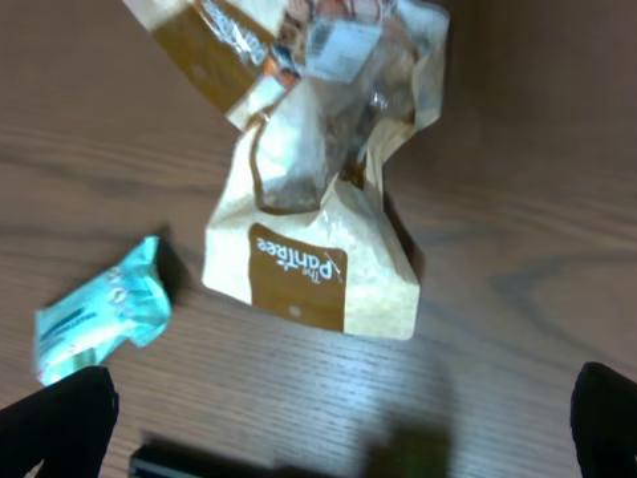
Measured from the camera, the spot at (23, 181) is 0.344 metres away.
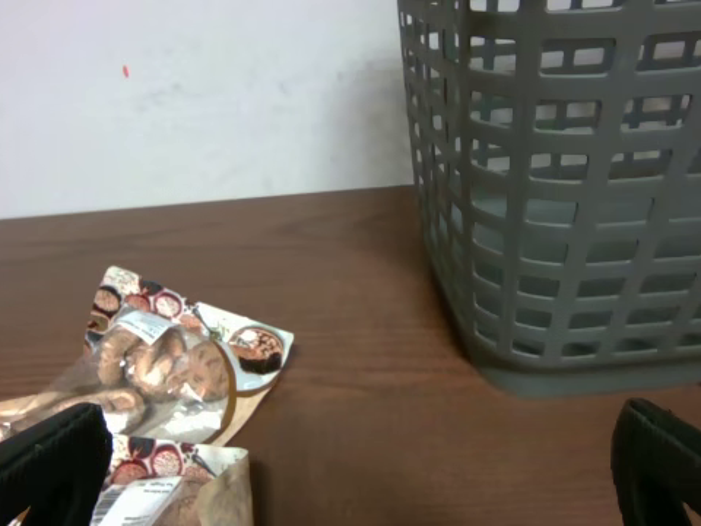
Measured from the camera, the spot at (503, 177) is 0.223 metres away.
